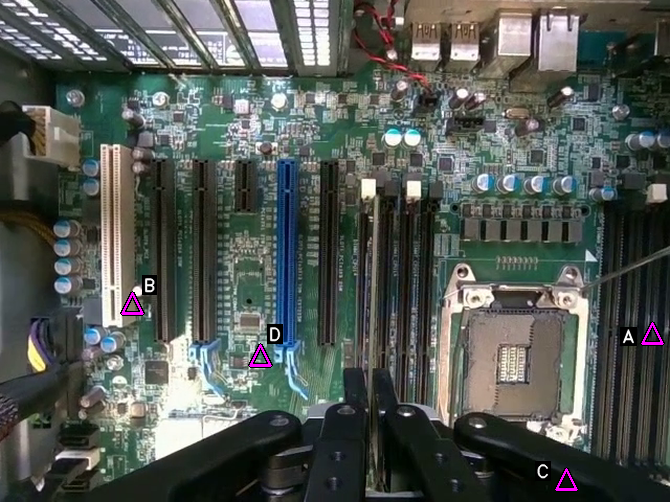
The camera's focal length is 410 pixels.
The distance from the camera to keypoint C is 8.0 centimetres.
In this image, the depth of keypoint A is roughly 20.9 centimetres.
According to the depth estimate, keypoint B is 20.2 centimetres from the camera.
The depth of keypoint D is 21.0 centimetres.
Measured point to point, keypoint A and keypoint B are 26.4 centimetres apart.
